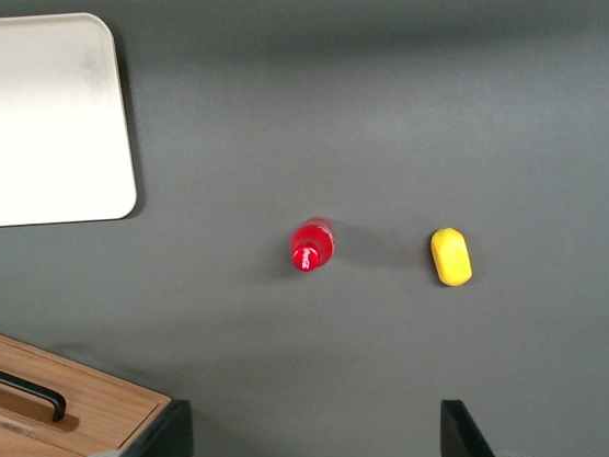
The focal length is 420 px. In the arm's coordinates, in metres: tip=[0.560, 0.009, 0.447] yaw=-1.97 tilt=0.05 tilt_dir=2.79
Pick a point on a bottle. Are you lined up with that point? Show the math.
Bottle: pixel (312, 243)
Spot straight below the gripper: (330, 251)
Gap right in the image ≈ -0.021 m
Gap up in the image ≈ 0.014 m
Image right, in the arm's axes = (cos(yaw), sin(yaw)) = (cos(-1.97), sin(-1.97)) = (-0.389, -0.921)
Image up, in the arm's axes = (-sin(yaw), cos(yaw)) = (0.921, -0.389)
Move = gap right · image right + gap up · image up = -0.021 · (-0.389, -0.921) + 0.014 · (0.921, -0.389) = (0.021, 0.014) m
New position = tip + move = (0.560, 0.009) + (0.021, 0.014) = (0.581, 0.023) m
Distance to move = √(0.021² + 0.014²) = 0.025 m
Lined up (within 0.02 m)? 0.025 ≥ 0.02, so no
